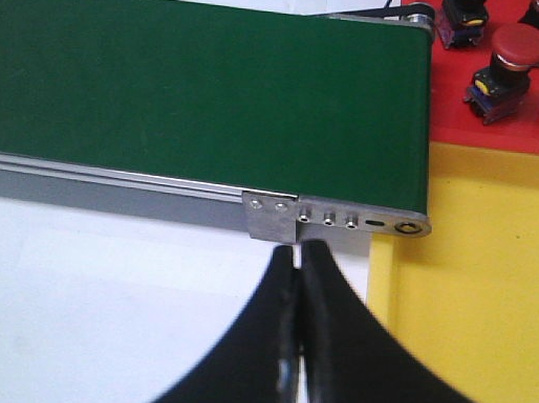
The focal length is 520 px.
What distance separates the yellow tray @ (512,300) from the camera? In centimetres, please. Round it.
34 cm

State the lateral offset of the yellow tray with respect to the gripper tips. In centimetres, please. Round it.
14 cm right

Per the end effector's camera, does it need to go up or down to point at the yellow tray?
down

